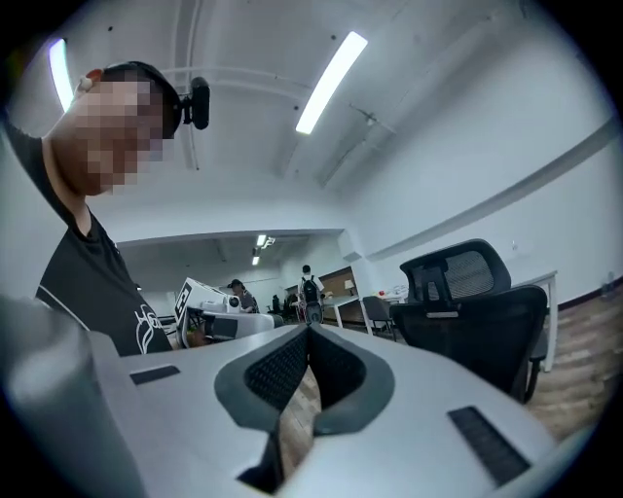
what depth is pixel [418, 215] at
176.4 cm
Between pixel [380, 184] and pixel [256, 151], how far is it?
210.3 cm
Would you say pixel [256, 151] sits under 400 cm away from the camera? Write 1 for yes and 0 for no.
1
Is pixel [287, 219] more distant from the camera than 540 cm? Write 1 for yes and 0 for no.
0
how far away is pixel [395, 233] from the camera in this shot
211.4 cm
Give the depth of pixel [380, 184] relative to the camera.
221.7 cm
